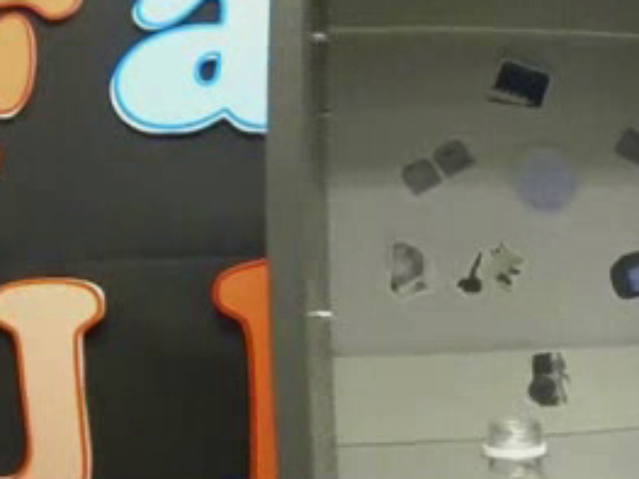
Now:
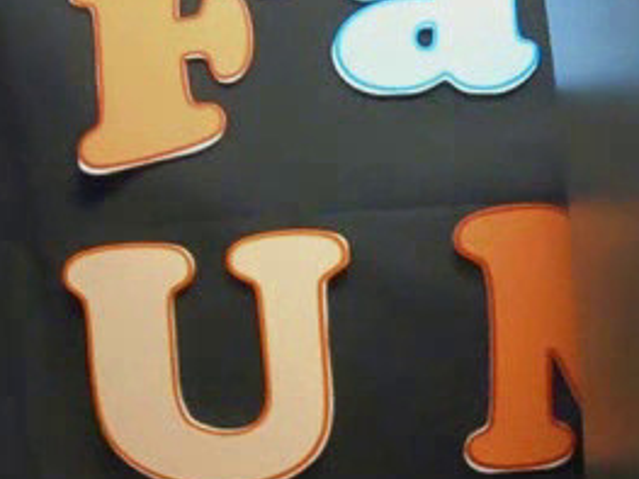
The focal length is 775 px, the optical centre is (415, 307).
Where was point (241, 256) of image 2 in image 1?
[2, 303]
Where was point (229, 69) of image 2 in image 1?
[7, 103]
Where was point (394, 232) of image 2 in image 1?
[158, 283]
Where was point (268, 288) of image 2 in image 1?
[26, 336]
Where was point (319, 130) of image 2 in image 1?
[91, 170]
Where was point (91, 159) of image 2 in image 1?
out of view
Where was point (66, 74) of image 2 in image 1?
out of view
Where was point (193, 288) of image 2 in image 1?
out of view
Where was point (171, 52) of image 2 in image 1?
out of view
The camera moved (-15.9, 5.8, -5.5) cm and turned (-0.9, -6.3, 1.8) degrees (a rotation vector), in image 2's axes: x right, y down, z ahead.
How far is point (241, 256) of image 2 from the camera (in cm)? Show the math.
In image 1: (2, 303)
Lens distortion: too large to triangulate
Estimated depth: about 83.9 cm
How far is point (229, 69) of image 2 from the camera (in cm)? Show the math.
In image 1: (7, 103)
Lens distortion: too large to triangulate
Estimated depth: about 85.2 cm
